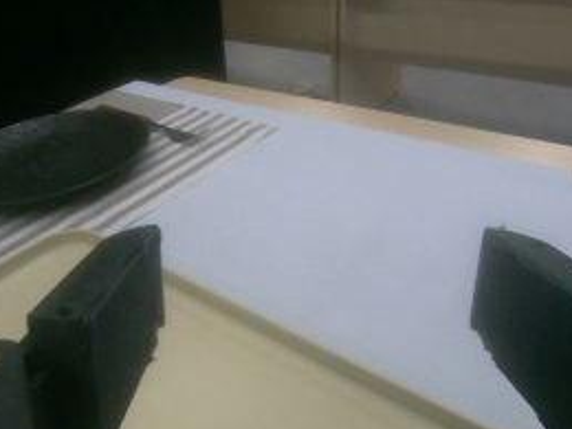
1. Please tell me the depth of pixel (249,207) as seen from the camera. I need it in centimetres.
About 42.3 centimetres.
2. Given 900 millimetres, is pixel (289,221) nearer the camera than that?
Yes.
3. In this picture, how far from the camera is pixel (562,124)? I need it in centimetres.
Roughly 142.1 centimetres from the viewpoint.
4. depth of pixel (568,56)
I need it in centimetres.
It's roughly 132.5 centimetres from the lens.
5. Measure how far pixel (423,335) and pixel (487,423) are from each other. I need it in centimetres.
Around 6.3 centimetres, point to point.
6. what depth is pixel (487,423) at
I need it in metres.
Somewhere near 0.244 metres.
